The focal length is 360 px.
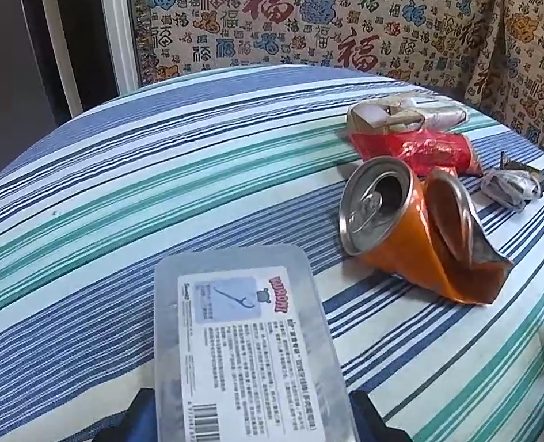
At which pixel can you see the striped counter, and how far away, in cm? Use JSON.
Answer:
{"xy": [56, 269], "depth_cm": 15.8}

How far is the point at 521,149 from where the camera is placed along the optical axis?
0.329 m

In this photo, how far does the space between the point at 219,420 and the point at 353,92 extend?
0.340 metres

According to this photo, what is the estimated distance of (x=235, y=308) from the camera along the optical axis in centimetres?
11.2

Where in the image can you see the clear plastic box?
[246,357]

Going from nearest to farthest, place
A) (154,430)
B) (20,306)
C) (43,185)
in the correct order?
(154,430) → (20,306) → (43,185)

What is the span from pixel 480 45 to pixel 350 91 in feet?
2.676

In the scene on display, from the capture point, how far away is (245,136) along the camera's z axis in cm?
25.6

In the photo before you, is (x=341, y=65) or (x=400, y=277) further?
(x=341, y=65)

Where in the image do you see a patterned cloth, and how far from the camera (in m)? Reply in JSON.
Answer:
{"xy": [314, 0], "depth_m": 0.711}

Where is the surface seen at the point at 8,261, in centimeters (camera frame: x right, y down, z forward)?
(-15.0, 1.5, 16.1)

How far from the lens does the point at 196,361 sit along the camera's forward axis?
9.7 cm

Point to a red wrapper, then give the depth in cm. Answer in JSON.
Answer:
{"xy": [424, 150], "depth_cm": 21.6}

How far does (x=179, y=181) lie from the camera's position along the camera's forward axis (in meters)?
0.213

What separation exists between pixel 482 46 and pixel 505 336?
1.008m

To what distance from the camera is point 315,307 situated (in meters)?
0.114

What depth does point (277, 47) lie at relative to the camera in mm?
786

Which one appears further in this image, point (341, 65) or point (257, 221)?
point (341, 65)

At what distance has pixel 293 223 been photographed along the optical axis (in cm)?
19.1

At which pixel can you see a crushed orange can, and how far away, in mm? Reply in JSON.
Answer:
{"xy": [407, 241], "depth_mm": 148}

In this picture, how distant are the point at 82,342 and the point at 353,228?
0.138 m

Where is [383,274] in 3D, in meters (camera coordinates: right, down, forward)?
(0.056, 0.025, 0.170)
